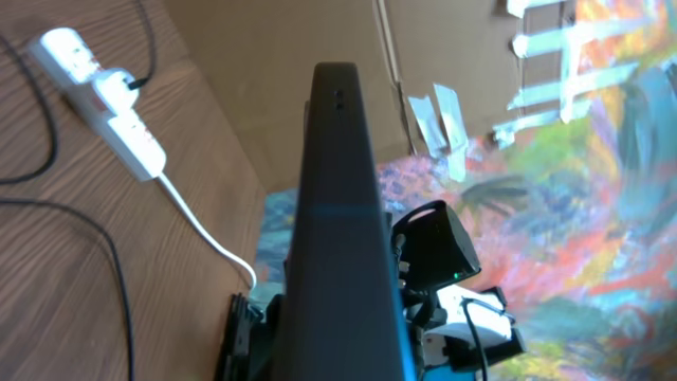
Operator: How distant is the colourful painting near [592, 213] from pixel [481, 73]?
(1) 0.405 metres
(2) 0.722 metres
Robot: (2)
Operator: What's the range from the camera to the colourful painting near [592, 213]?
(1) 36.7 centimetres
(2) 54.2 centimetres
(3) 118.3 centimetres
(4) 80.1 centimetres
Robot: (3)
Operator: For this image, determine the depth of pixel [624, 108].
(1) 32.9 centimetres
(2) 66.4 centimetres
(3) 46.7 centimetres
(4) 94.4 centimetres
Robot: (4)
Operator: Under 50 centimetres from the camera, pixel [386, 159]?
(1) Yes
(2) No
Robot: (2)
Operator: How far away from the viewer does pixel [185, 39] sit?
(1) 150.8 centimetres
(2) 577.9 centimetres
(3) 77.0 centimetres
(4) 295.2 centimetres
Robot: (3)
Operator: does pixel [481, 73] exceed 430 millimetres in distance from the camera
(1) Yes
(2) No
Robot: (1)
